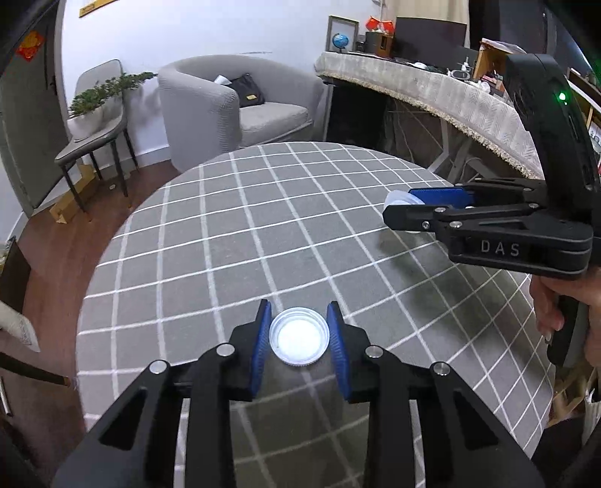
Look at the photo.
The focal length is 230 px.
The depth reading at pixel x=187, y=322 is 13.1 cm.
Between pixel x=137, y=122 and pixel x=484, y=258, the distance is 165.9 cm.
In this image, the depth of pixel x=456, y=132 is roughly 80.2 cm.
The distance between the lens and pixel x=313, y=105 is 102.2 cm.
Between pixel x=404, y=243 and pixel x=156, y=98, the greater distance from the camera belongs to pixel x=156, y=98.
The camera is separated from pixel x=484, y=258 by 7.9 cm.
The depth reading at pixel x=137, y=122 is 102.7 cm.
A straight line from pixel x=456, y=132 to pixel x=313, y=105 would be 73.0 cm long.
